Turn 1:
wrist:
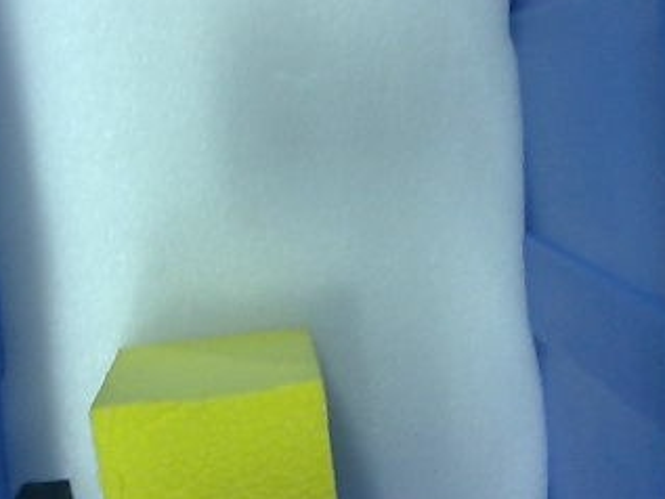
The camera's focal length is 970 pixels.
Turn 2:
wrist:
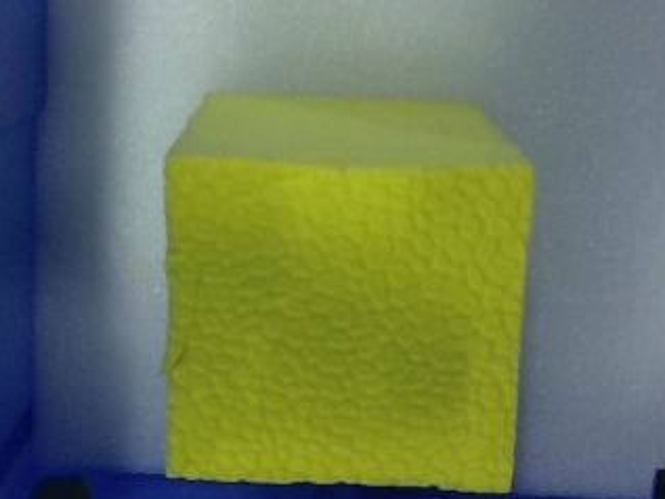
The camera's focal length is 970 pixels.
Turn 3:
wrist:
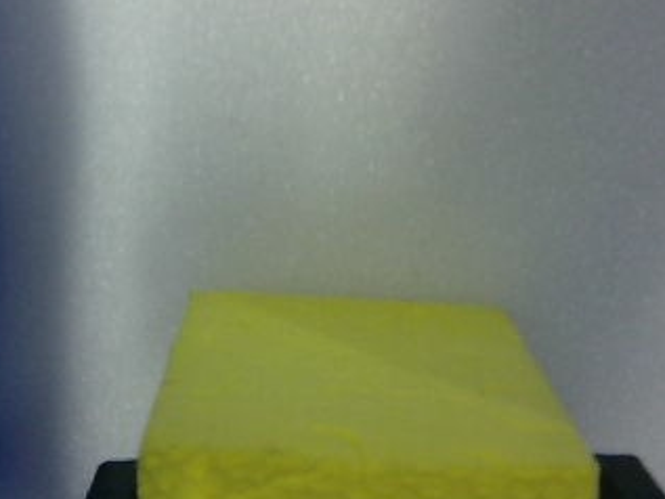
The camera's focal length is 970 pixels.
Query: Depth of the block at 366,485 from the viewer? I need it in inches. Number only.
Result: 5.2
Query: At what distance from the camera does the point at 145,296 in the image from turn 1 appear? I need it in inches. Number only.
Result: 12.2
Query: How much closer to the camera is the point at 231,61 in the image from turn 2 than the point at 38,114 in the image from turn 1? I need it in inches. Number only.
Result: 3.8
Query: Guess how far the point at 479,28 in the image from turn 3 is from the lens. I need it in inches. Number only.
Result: 6.8
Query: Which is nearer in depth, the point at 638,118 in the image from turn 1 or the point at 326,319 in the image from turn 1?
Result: point at 638,118 in the image from turn 1
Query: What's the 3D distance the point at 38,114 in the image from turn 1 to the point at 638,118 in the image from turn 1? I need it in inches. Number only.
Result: 7.1
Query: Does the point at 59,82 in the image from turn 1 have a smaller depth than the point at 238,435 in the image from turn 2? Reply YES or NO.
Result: NO
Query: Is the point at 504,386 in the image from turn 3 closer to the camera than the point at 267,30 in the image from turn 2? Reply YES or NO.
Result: YES
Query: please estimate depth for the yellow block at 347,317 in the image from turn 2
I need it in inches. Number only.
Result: 6.3
